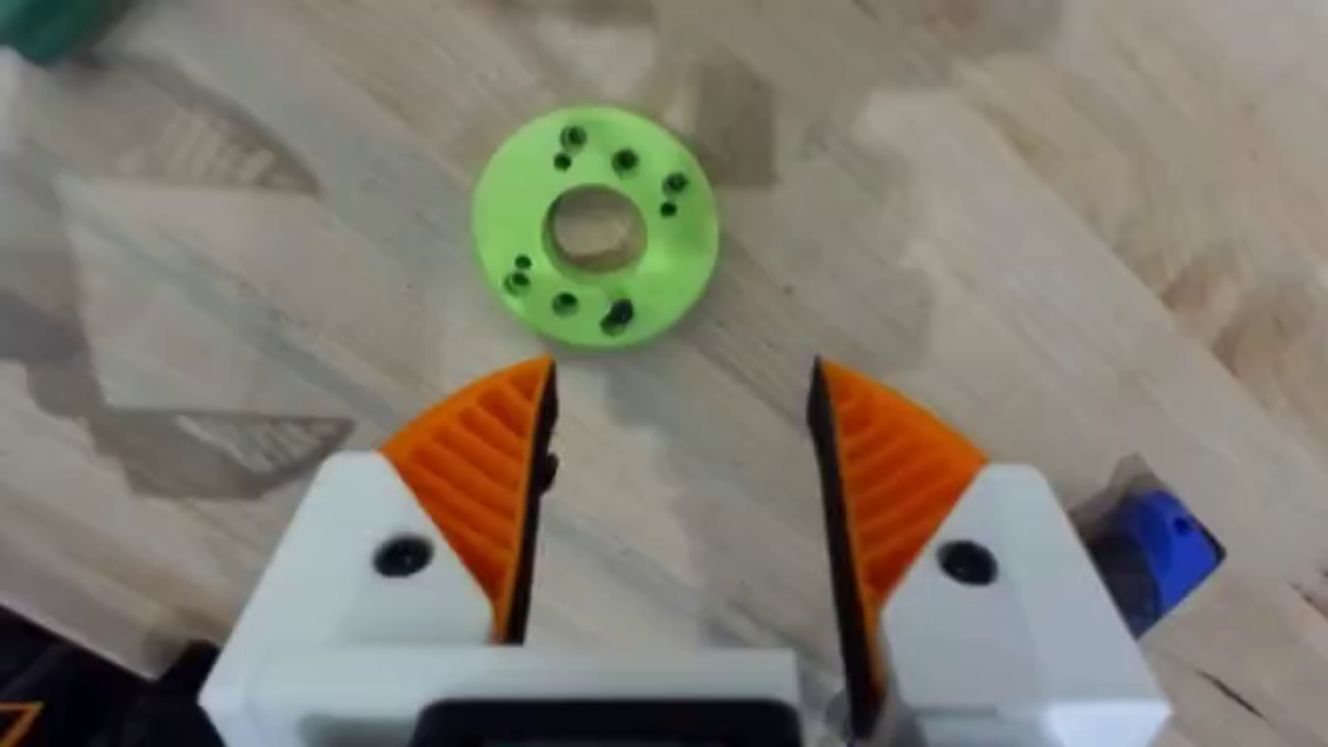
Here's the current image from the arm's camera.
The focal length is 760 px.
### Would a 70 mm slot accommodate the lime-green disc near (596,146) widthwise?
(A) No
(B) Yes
A

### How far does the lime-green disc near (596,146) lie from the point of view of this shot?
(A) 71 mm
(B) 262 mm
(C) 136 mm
B

